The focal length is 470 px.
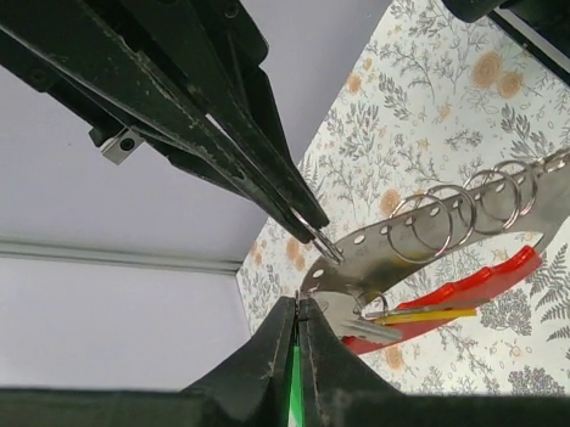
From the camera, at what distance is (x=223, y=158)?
0.14 metres

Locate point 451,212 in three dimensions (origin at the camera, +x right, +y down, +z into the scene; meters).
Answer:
(0.058, 0.000, 0.164)

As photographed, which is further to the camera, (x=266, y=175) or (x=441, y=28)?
(x=441, y=28)

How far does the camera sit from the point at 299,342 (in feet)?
0.37

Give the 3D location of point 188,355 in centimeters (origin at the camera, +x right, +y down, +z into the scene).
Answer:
(-18.6, 27.5, 90.0)

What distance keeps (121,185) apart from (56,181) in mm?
106

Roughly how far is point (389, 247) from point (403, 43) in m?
0.57

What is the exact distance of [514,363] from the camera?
0.45 m

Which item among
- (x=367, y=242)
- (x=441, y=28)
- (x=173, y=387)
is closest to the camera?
(x=367, y=242)

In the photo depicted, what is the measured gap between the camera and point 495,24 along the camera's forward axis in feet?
1.75

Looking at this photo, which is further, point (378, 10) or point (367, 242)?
point (378, 10)

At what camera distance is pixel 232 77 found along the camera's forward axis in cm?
16.0

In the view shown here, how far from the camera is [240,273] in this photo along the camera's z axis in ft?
3.46

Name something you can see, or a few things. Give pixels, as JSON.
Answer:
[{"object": "yellow key", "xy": [426, 314]}, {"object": "keyring", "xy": [471, 207]}]

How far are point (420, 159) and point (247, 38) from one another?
459 millimetres

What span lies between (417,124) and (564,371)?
0.35 metres

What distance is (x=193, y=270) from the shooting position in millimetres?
1062

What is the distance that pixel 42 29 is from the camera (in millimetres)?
128
